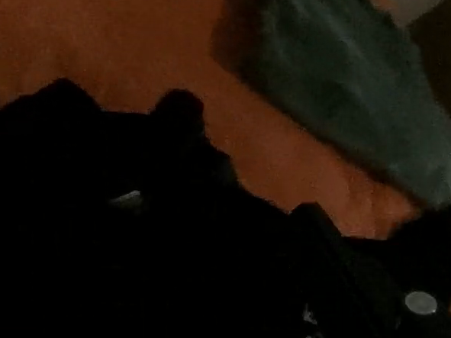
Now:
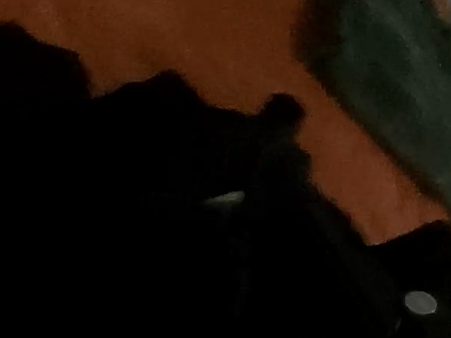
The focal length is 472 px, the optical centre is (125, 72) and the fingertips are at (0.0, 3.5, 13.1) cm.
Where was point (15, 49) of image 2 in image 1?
out of view
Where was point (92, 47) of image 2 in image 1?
[7, 64]
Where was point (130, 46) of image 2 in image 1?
[46, 61]
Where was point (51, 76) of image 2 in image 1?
out of view
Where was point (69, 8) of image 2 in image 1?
out of view
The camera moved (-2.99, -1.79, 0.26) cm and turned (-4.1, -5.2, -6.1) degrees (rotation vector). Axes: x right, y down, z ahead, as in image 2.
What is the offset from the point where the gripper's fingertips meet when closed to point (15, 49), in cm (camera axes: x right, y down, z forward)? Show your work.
Match in image 1: out of view, so can't triangulate
Depth by eye ≈ 30.9 cm
Right of the camera = (x - centre x) * depth / focal length = (15 - 125) * 30.9 / 472 = -7.2 cm
Down from the camera = (y - centre y) * depth / focal length = (49 - 72) * 30.9 / 472 = -1.5 cm
From the fingertips = (right, down, depth) - fingertips = (-7.2, -1.5, 30.9) - (0.0, 3.5, 13.1) = (-7.2, -5.0, 17.8) cm
Is that point where the fingertips would close? no
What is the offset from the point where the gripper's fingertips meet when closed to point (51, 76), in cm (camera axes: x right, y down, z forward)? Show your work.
Match in image 1: out of view, so can't triangulate
Depth by eye ≈ 31.4 cm
Right of the camera = (x - centre x) * depth / focal length = (51 - 125) * 31.4 / 472 = -4.9 cm
Down from the camera = (y - centre y) * depth / focal length = (76 - 72) * 31.4 / 472 = 0.3 cm
From the fingertips = (right, down, depth) - fingertips = (-4.9, 0.3, 31.4) - (0.0, 3.5, 13.1) = (-4.9, -3.2, 18.3) cm
Is that point where the fingertips would close? no
